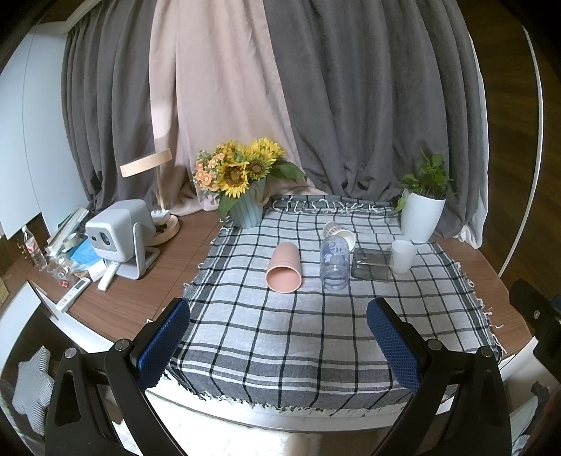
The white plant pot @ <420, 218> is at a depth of 51.5 centimeters.
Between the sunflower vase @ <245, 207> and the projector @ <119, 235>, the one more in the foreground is the projector.
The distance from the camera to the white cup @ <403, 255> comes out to 42.3 centimeters.
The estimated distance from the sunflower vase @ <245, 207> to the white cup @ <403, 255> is 44.7 centimeters.
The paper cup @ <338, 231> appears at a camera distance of 51.1 centimeters.
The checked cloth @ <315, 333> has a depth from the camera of 35.3 centimeters.
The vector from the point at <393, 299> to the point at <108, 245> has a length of 67.1 centimeters.
